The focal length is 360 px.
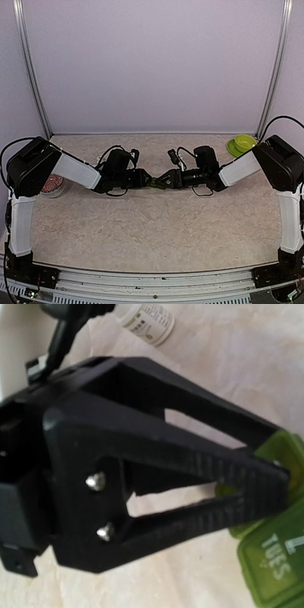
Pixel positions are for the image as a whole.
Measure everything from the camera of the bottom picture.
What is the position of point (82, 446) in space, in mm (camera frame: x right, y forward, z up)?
(-21, 110, 3)

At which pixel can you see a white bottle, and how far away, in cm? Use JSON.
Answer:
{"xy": [146, 318], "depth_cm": 28.1}

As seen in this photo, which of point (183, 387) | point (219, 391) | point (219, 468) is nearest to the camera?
point (219, 468)

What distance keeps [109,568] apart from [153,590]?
0.219 ft

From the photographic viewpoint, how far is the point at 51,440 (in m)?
0.109

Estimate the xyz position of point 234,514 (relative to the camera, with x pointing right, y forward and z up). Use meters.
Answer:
(0.028, 0.119, -0.020)

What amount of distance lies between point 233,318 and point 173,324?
7.6 centimetres

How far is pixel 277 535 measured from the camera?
0.115 meters

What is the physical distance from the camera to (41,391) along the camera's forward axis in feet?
0.418

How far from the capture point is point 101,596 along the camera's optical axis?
224 millimetres

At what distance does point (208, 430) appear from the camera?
206 millimetres

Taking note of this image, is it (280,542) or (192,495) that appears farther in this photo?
(192,495)

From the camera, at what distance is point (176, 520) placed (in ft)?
0.405

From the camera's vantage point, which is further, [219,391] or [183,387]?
[219,391]

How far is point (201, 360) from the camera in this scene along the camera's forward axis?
243 mm

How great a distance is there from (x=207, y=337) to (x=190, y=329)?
0.029 m

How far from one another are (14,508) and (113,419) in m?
0.043

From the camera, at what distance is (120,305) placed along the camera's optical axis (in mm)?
273
